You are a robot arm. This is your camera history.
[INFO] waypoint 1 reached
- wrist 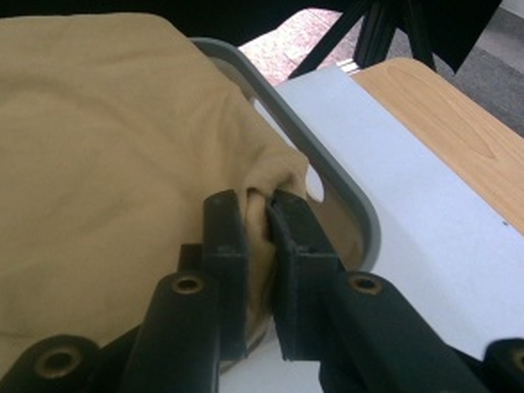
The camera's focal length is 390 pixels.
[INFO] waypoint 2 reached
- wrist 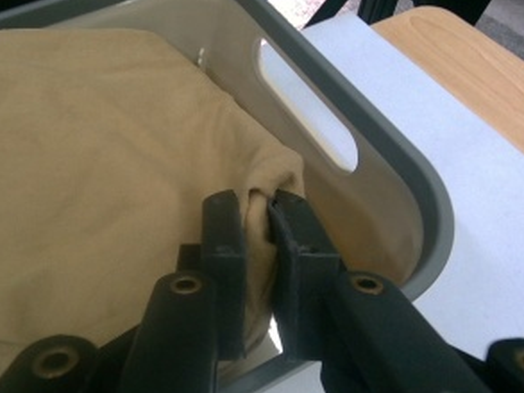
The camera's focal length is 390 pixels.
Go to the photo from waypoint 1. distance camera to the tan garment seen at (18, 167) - 162 millimetres
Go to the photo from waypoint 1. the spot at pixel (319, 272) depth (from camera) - 77 millimetres
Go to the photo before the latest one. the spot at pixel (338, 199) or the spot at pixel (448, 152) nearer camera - the spot at pixel (338, 199)
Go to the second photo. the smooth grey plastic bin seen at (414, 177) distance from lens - 134 millimetres
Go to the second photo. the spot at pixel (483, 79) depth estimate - 317 millimetres
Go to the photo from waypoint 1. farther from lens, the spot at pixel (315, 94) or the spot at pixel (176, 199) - the spot at pixel (315, 94)
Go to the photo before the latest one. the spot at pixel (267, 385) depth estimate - 216 millimetres
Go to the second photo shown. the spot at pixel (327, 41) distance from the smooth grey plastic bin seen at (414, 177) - 196 millimetres
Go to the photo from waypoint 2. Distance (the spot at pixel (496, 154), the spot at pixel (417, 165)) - 149 millimetres
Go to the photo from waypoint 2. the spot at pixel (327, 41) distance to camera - 297 millimetres
